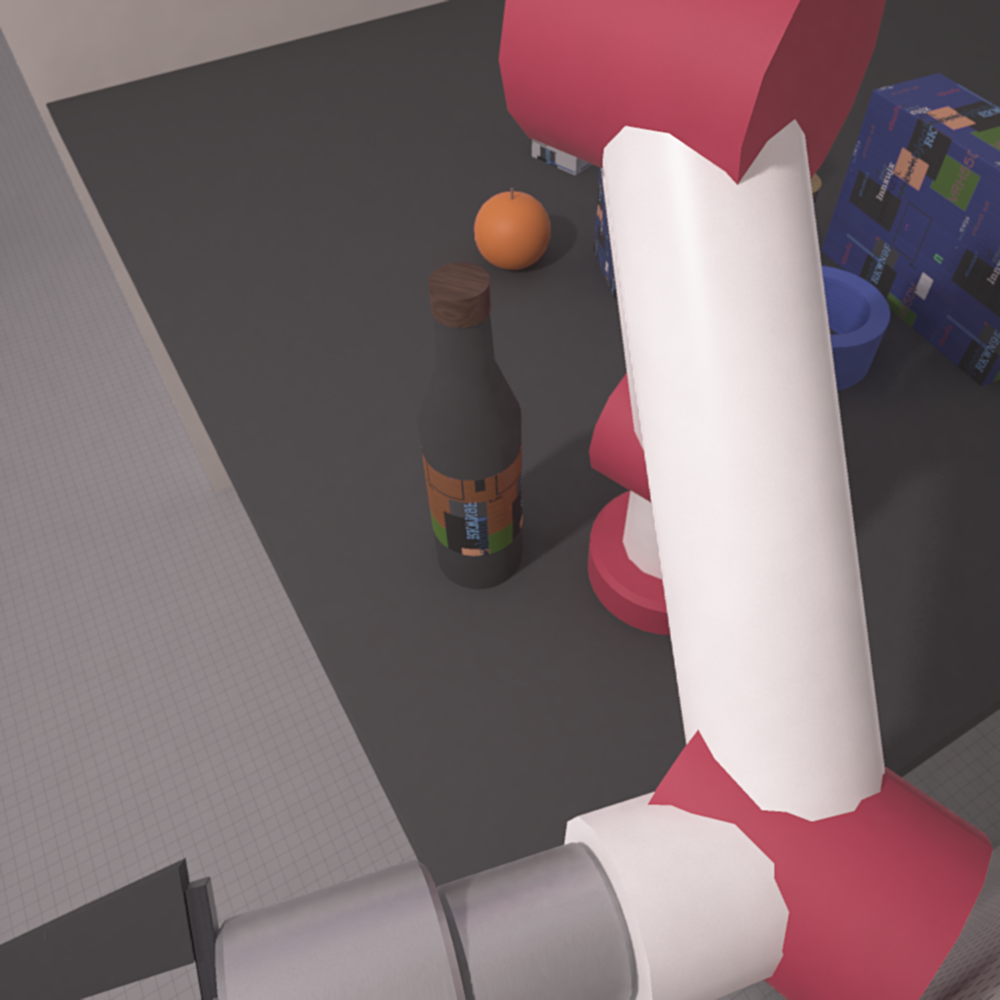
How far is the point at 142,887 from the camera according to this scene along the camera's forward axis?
0.728ft

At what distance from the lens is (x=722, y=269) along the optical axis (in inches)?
9.19

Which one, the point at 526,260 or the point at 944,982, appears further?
the point at 526,260

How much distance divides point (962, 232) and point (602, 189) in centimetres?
29.3

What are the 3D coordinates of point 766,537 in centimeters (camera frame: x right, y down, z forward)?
(7.6, 1.1, 23.8)

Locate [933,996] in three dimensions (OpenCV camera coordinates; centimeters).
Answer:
(15.0, 17.2, 28.8)

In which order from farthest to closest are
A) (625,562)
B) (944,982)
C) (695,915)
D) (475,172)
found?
1. (475,172)
2. (625,562)
3. (944,982)
4. (695,915)

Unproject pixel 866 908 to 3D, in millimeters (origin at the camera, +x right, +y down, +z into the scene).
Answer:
(103, 114, 233)

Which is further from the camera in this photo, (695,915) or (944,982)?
(944,982)

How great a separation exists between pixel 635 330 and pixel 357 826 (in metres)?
1.117

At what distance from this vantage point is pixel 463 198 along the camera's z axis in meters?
0.872

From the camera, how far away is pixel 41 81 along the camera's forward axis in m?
1.012

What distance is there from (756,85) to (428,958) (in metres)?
0.241

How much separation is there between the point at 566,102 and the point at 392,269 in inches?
22.40

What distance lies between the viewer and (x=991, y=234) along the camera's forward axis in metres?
0.622

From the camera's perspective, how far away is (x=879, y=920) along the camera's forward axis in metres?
0.231

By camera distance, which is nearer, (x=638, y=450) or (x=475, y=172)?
(x=638, y=450)

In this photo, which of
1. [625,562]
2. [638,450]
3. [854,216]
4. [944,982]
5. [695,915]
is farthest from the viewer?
[854,216]

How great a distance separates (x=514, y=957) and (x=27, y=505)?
5.447ft

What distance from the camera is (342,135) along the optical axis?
0.961m

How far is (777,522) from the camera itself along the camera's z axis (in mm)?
238

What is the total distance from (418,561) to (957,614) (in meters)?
0.361

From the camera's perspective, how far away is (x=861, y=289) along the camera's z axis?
0.684m
